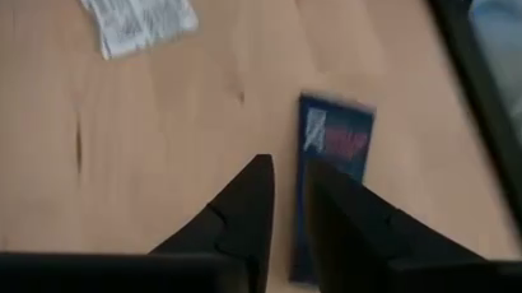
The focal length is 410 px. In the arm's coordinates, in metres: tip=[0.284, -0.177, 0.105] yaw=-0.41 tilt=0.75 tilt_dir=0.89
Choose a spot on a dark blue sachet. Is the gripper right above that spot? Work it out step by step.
Dark blue sachet: pixel (336, 140)
Spot straight below the gripper: (217, 215)
Gap right in the picture ≈ 0.062 m
Gap up in the picture ≈ 0.038 m
Picture right, in the arm's axes = (cos(yaw), sin(yaw)) = (cos(-0.41), sin(-0.41)) = (0.917, -0.399)
Picture up, in the arm's axes = (-sin(yaw), cos(yaw)) = (0.399, 0.917)
Move = gap right × picture right + gap up × picture up = 0.062 × (0.917, -0.399) + 0.038 × (0.399, 0.917) = (0.072, 0.010) m
Target = tip + move = (0.284, -0.177) + (0.072, 0.010) = (0.356, -0.167) m
Length of the move = √(0.072² + 0.010²) = 0.073 m
Lined up (within 0.02 m)? 0.073 ≥ 0.02, so no
